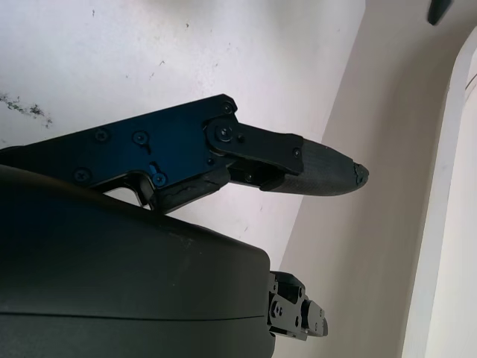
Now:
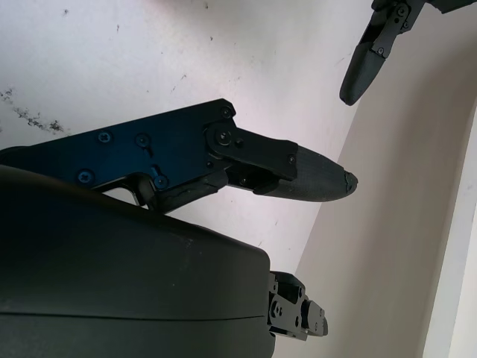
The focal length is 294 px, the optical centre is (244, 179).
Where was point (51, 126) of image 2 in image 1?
[32, 110]
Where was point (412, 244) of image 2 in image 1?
[394, 225]
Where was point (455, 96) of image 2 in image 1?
[428, 82]
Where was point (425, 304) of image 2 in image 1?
[409, 281]
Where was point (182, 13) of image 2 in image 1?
[156, 0]
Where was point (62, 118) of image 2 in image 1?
[43, 102]
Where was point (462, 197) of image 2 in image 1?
[438, 176]
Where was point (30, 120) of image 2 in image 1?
[10, 104]
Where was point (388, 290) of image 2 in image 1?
[374, 270]
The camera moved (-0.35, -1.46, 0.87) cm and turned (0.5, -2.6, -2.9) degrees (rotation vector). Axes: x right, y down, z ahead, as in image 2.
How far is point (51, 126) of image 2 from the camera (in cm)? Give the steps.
Match in image 1: (32, 110)
Lens distortion: small
Without the rotation = (32, 110) rotated by (-0.5, 2.6, 2.9) degrees = (56, 105)
Shift in y = 105 - 126 = -21 px
Pixels from centre = 105 - 179 = -74 px
Depth = (focal length · move down - pixels from centre · move ahead) / shift = (294 · (-1.46) - (-74) · 0.87) / (-21) = (-429.24 - (-64.38)) / (-21) = -364.86 / (-21) = 17.4 cm
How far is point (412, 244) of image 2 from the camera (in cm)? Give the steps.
Match in image 1: (394, 225)
Lens distortion: small
Without the rotation = (394, 225) rotated by (-0.5, 2.6, 2.9) degrees = (409, 237)
Shift in y = 237 - 244 = -7 px, too small to triangulate
Estimated depth ≈ 67.7 cm
